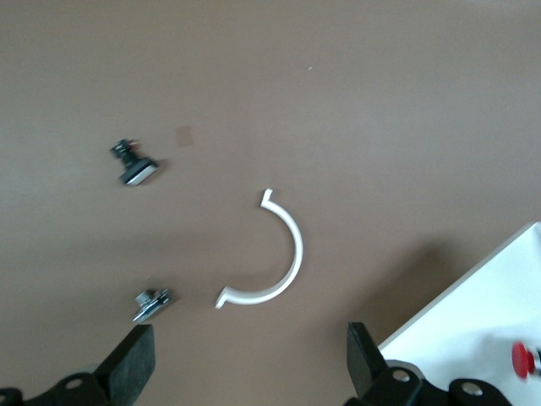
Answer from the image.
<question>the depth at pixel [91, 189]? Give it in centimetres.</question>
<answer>Depth: 48.7 centimetres.</answer>
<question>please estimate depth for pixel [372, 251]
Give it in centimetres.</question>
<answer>About 52.2 centimetres from the camera.</answer>
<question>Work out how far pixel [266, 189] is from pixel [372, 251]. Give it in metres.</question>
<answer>0.196 metres</answer>
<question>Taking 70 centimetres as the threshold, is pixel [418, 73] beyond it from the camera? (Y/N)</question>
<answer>N.</answer>
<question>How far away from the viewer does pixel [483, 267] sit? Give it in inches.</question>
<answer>I'd say 15.1 inches.</answer>
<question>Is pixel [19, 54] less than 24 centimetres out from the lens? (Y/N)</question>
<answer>N.</answer>
